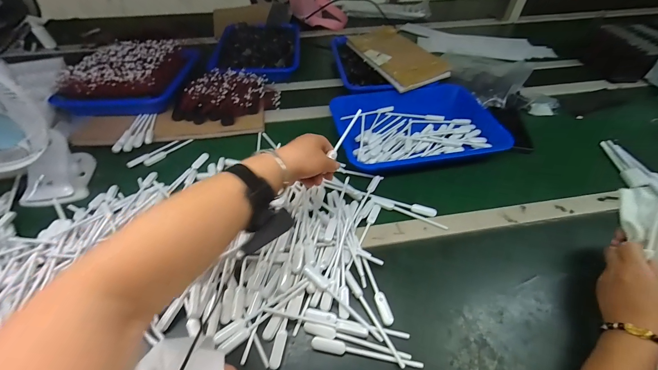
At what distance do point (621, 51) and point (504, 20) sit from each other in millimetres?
516

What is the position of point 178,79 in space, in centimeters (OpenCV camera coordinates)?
(-38.8, -27.1, 72.4)

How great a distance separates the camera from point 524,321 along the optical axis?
39.1 cm

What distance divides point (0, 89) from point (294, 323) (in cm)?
53.1

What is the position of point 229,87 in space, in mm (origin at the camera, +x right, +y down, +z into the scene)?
(-261, -255, 737)

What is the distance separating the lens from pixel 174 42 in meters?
0.891

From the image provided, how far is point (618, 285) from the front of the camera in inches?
14.25

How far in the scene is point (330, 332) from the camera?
1.239 ft

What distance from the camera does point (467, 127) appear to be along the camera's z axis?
69.3cm

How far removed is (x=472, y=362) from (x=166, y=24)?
155.7cm

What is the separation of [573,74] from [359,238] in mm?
990

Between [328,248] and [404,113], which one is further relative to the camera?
[404,113]

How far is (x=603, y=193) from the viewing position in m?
0.560

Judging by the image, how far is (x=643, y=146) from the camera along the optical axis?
66.2cm

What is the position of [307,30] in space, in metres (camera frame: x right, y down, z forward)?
(-0.081, -0.577, 1.054)

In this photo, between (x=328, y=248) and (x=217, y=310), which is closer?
(x=217, y=310)

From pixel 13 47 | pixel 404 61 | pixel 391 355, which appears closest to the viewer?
pixel 391 355

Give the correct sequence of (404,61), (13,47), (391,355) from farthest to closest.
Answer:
(13,47) > (404,61) > (391,355)

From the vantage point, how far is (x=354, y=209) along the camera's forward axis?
1.718ft

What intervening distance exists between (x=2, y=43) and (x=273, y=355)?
1.465 meters

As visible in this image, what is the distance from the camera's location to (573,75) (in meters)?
0.930

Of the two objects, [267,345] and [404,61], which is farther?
[404,61]

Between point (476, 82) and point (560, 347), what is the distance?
65.4 centimetres
